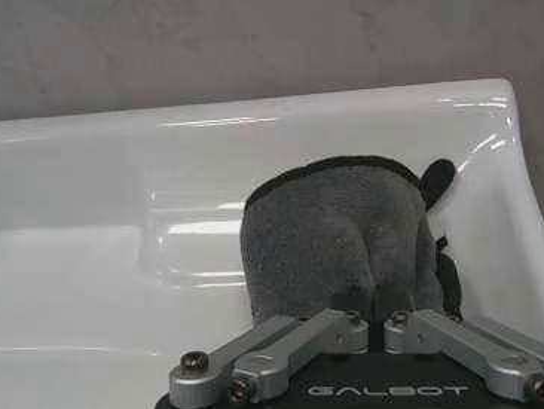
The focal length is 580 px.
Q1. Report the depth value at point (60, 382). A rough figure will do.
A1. About 12 inches.

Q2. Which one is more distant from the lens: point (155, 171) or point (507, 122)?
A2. Probably point (155, 171).

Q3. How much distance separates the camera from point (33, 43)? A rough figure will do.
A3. Depth: 14 inches.

